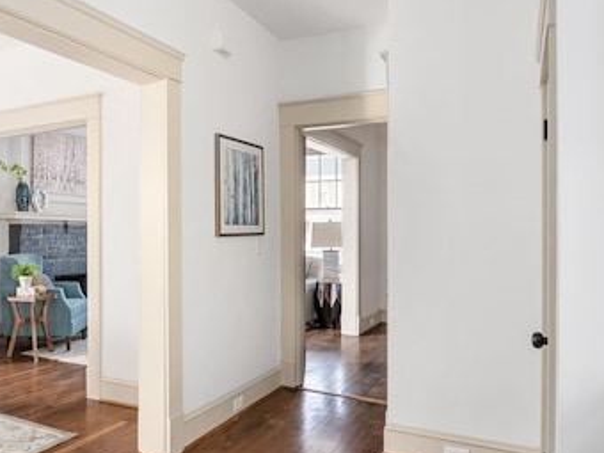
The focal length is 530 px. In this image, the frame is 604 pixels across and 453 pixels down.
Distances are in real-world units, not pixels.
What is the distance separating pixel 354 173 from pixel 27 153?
408 centimetres

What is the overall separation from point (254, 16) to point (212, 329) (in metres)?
2.32

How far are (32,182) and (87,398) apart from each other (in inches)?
134

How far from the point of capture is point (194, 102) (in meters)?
3.23

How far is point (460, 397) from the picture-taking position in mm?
2986

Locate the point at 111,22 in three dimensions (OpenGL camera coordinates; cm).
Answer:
(-95, 100, -251)

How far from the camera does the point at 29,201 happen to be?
5.82 metres

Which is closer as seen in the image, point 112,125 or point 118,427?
point 118,427

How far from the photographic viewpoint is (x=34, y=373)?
4.41 metres

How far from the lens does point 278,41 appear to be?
4424 mm

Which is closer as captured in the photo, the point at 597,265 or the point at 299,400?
the point at 597,265

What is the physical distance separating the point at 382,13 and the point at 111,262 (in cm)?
272

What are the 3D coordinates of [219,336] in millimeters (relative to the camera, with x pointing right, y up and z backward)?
(-570, -744, -3478)

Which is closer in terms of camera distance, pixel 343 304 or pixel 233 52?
pixel 233 52

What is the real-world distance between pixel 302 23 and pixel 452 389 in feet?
9.19

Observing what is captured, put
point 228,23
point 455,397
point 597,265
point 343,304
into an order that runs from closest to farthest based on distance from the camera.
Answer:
point 597,265 < point 455,397 < point 228,23 < point 343,304

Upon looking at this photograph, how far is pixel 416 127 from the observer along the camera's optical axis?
3090 mm

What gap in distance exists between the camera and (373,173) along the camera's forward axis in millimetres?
7591

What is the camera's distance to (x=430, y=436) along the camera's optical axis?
9.85 ft

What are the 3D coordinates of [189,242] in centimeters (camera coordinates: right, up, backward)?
(-70, -10, -314)

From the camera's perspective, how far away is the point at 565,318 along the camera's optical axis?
164 centimetres

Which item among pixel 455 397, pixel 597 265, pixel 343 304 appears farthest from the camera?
pixel 343 304

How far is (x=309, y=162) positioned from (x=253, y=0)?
470 cm
